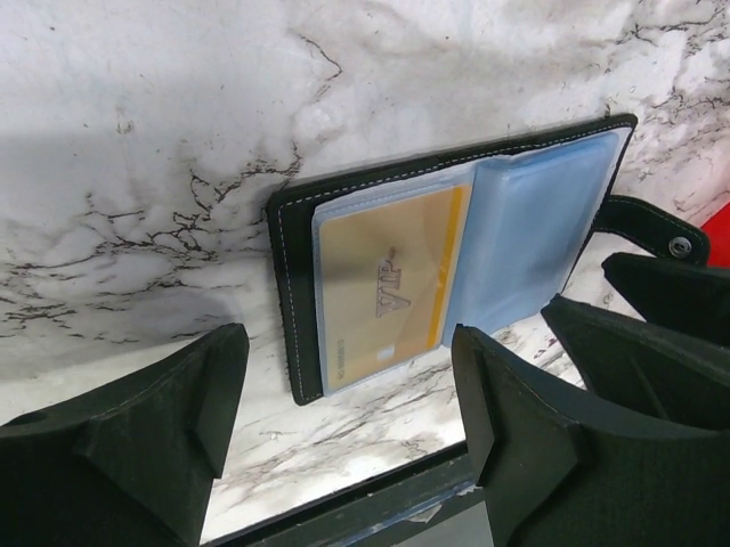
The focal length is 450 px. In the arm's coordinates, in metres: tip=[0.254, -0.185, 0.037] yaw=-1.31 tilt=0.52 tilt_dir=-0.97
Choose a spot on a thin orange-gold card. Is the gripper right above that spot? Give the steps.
Thin orange-gold card: pixel (389, 255)
Going straight down, the gripper lands at: (330, 308)
Error right in the image ~ 0.023 m
Error up in the image ~ 0.016 m
Image right, in the arm's axes = (cos(yaw), sin(yaw)) = (cos(-1.31), sin(-1.31)) = (0.258, -0.966)
Image up, in the arm's axes = (-sin(yaw), cos(yaw)) = (0.966, 0.258)
Move = error right * image right + error up * image up = 0.023 * (0.258, -0.966) + 0.016 * (0.966, 0.258) = (0.021, -0.018) m
New position = tip + move = (0.254, -0.185) + (0.021, -0.018) = (0.275, -0.203) m
Length of the move = sqrt(0.021**2 + (-0.018)**2) = 0.028 m
Lined up (within 0.02 m)? 0.028 >= 0.02, so no
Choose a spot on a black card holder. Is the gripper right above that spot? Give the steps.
Black card holder: pixel (663, 234)
Going straight down, the gripper lands at: (330, 308)
Error right in the image ~ 0.155 m
Error up in the image ~ -0.004 m
Image right, in the arm's axes = (cos(yaw), sin(yaw)) = (cos(-1.31), sin(-1.31)) = (0.258, -0.966)
Image up, in the arm's axes = (-sin(yaw), cos(yaw)) = (0.966, 0.258)
Move = error right * image right + error up * image up = 0.155 * (0.258, -0.966) + (-0.004) * (0.966, 0.258) = (0.036, -0.151) m
New position = tip + move = (0.254, -0.185) + (0.036, -0.151) = (0.290, -0.336) m
Length of the move = sqrt(0.036**2 + (-0.151)**2) = 0.155 m
Lined up (within 0.02 m)? 0.155 >= 0.02, so no
